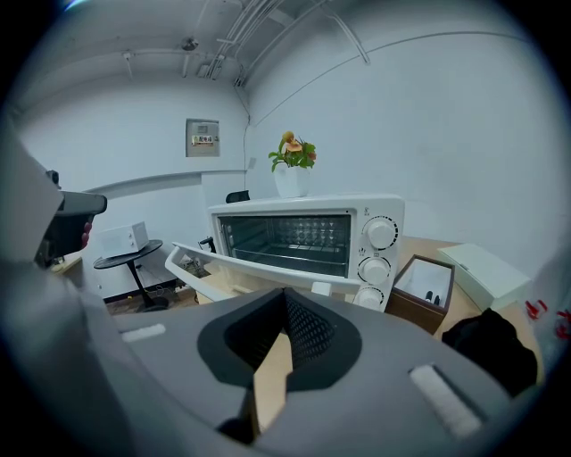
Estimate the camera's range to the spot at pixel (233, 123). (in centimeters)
That's 164.4 centimeters.
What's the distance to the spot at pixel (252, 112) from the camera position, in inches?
It's about 65.2 inches away.
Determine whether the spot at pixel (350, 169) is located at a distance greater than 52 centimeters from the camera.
Yes
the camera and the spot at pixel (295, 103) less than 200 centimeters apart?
Yes
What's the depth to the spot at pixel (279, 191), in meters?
The camera is 0.323 meters from the spot at pixel (279, 191).
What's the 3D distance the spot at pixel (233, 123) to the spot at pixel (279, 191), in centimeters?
207.3 centimeters
